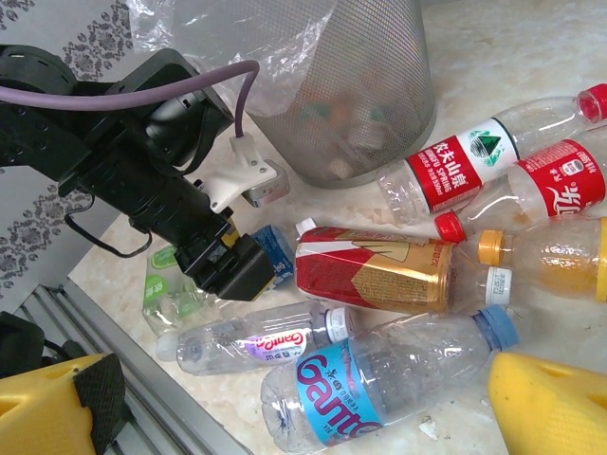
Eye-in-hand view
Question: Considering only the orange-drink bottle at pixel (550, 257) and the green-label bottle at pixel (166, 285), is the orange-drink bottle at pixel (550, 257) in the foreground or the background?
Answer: The foreground.

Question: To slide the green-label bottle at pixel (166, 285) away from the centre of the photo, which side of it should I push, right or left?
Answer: Right.

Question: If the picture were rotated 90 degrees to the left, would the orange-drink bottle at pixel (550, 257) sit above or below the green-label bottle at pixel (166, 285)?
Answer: Above.

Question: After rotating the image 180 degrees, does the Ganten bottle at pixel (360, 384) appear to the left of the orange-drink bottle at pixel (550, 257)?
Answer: No.

